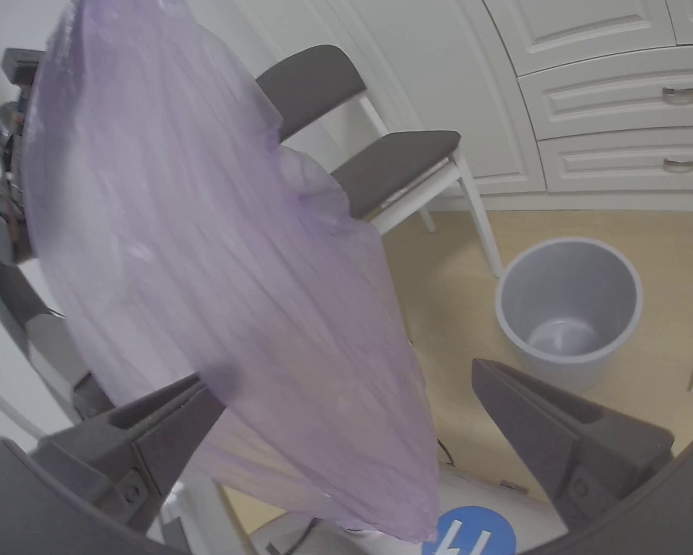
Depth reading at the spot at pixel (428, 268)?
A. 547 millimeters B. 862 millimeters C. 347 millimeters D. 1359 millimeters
B.
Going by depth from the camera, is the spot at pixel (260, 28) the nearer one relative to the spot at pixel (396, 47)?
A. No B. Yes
A.
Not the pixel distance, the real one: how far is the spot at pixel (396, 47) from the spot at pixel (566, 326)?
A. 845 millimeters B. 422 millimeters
A.
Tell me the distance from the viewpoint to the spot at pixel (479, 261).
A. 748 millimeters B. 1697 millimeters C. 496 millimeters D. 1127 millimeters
A.
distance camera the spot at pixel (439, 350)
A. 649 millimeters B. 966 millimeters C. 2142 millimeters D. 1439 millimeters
A.
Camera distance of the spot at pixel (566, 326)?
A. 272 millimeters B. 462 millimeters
B.
